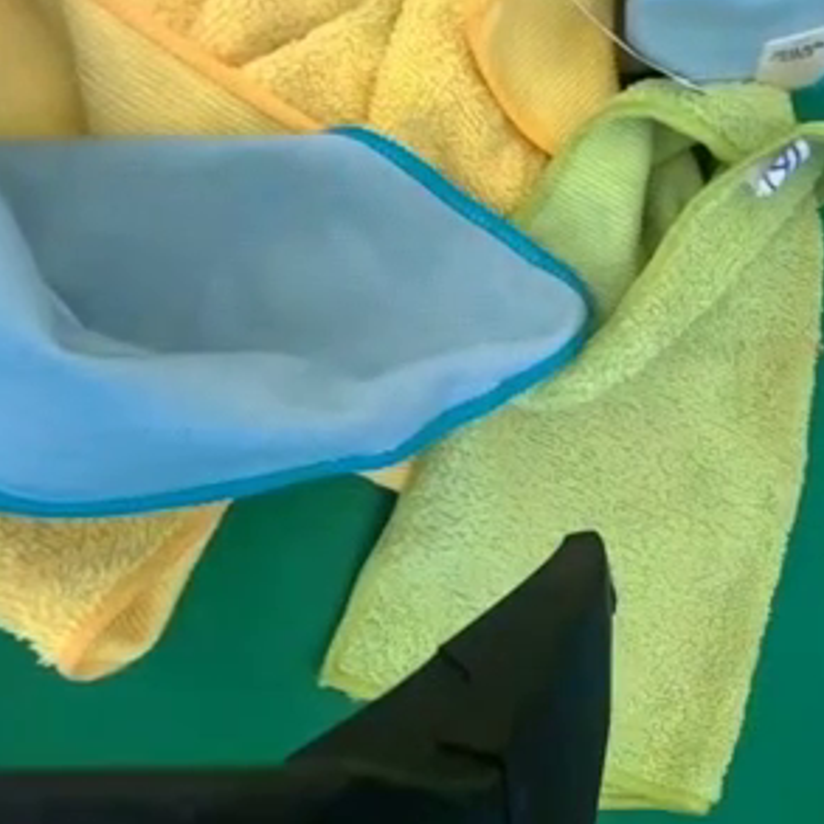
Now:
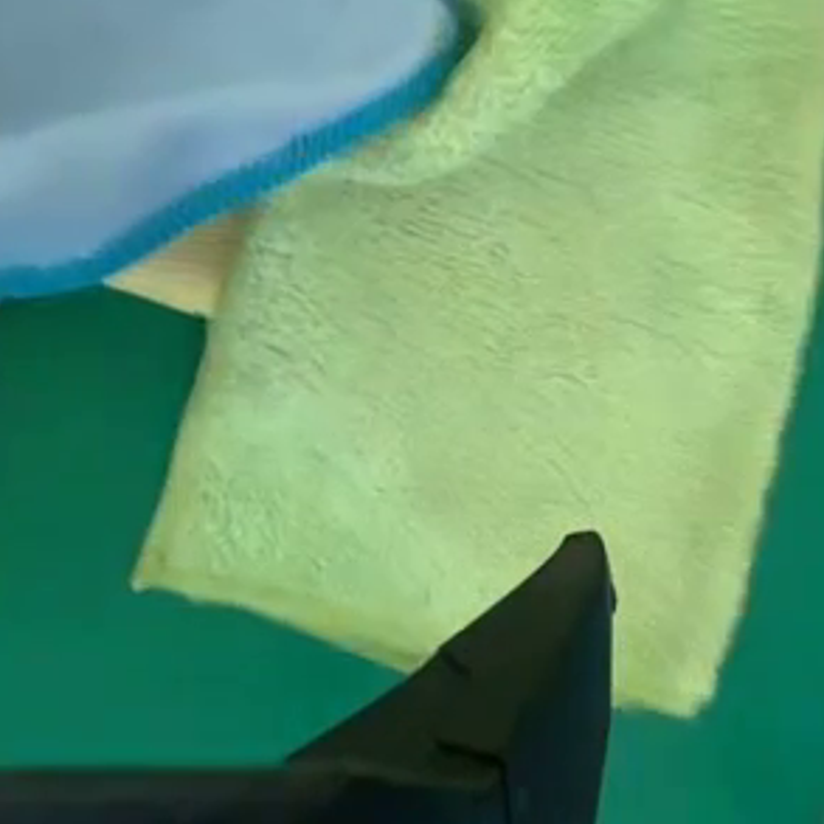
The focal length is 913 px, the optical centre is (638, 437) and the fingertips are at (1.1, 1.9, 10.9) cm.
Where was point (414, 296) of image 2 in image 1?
[534, 483]
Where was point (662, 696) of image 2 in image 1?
[680, 796]
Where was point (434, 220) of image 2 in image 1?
[550, 432]
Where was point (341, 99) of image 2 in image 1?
[530, 358]
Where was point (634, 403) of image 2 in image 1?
[671, 567]
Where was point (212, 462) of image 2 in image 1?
[381, 596]
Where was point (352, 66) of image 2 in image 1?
[536, 338]
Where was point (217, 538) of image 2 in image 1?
[376, 653]
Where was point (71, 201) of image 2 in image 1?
[393, 415]
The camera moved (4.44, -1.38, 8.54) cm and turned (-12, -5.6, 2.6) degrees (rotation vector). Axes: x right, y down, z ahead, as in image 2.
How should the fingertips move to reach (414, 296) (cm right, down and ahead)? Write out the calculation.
In image 1: (534, 483)
Lens distortion: small
Without the rotation = (534, 483) rotated by (12, 5.6, -2.6) degrees = (621, 293)
Disparity in x = 621 - 414 = 207 px
Pixels from centre = 621 - 638 = -17 px
Depth = (focal length · move right - pixels from centre · move ahead) / disparity = (913 · 4.44 - (-17) · 8.54) / 207 = (4053.72 - (-145.18)) / 207 = 4198.9 / 207 = 20.3 cm
Right of the camera = (x - centre x) · depth / focal length = (414 - 638) · 20.3 / 913 = -5.0 cm
Down from the camera = (y - centre y) · depth / focal length = (296 - 437) · 20.3 / 913 = -3.1 cm
Offset = (right, down, depth) - fingertips = (-5.0, -3.1, 20.3) - (1.1, 1.9, 10.9) = (-6.1, -5.0, 9.4) cm
Would closing now pinch that exact spot? no
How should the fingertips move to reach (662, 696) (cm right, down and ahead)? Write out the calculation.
In image 1: (680, 796)
Lens distortion: small
Without the rotation = (680, 796) rotated by (12, 5.6, -2.6) degrees = (777, 587)
Disparity in x = 777 - 662 = 115 px
Pixels from centre = 777 - 638 = 139 px
Depth = (focal length · move right - pixels from centre · move ahead) / disparity = (913 · 4.44 - 139 · 8.54) / 115 = (4053.72 - 1187.06) / 115 = 2866.66 / 115 = 24.9 cm
Right of the camera = (x - centre x) · depth / focal length = (662 - 638) · 24.9 / 913 = 0.7 cm
Down from the camera = (y - centre y) · depth / focal length = (696 - 437) · 24.9 / 913 = 7.1 cm
Offset = (right, down, depth) - fingertips = (0.7, 7.1, 24.9) - (1.1, 1.9, 10.9) = (-0.4, 5.2, 14.0) cm
Would closing now pinch that exact spot? no
